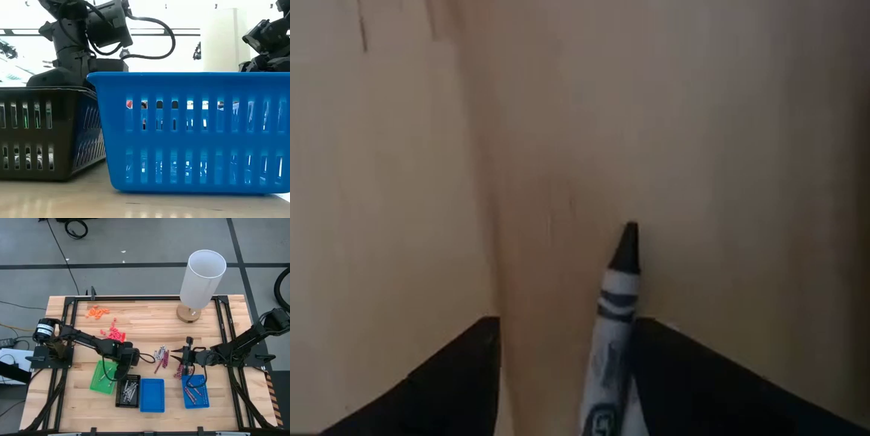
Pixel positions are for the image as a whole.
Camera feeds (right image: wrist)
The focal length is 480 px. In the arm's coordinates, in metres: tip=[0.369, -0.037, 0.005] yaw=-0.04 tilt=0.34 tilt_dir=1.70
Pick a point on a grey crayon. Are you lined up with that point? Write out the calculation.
Grey crayon: at (603, 387)
Where the gripper would land: (571, 336)
Gap right in the picture ≈ 0.007 m
Gap up in the picture ≈ -0.012 m
Picture right, in the arm's axes = (cos(yaw), sin(yaw)) = (cos(-0.04), sin(-0.04)) = (0.999, -0.040)
Picture up, in the arm's axes = (-sin(yaw), cos(yaw)) = (0.040, 0.999)
Move = gap right · picture right + gap up · picture up = 0.007 · (0.999, -0.040) + (-0.012) · (0.040, 0.999) = (0.007, -0.012) m
Goal = tip + move = (0.369, -0.037) + (0.007, -0.012) = (0.376, -0.049) m
Length of the move = √(0.007² + (-0.012)²) = 0.014 m
Lined up (within 0.02 m)? 0.014 < 0.02, so yes
